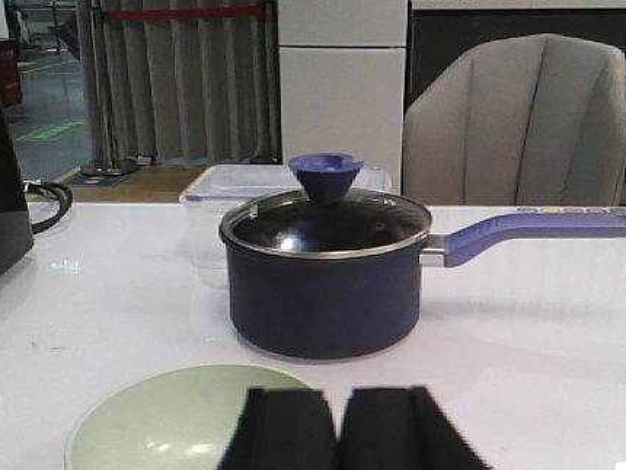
Check whether the surface at 486,352 lies at a greater depth than the surface at 578,154. Return JSON.
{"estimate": false}
Which one's further back, the surface at 577,319 or the surface at 217,411? Return JSON.
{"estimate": "surface at 577,319"}
Along the optical axis, what's the offset from the surface at 326,207 to the surface at 491,112? Answer in centimetres. Return JSON.
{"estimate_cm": 102}
Please tell me the depth of the surface at 459,389 as seen from the camera. Answer in centimetres. Return JSON.
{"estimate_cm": 51}
